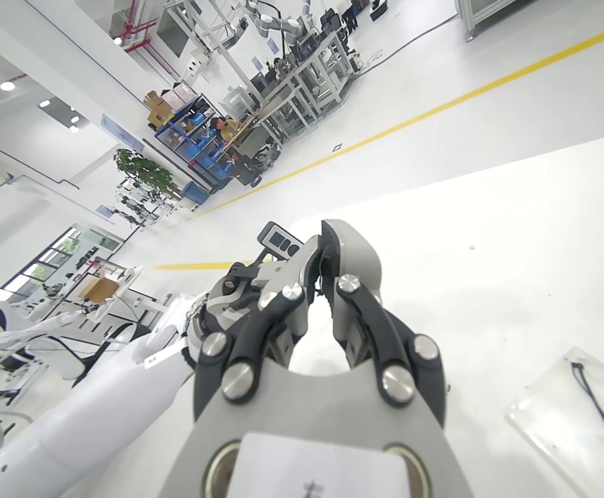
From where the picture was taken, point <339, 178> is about 216 centimetres away.
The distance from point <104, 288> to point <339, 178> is 267 centimetres.
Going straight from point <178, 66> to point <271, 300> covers 759 centimetres.
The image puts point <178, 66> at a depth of 531 centimetres.
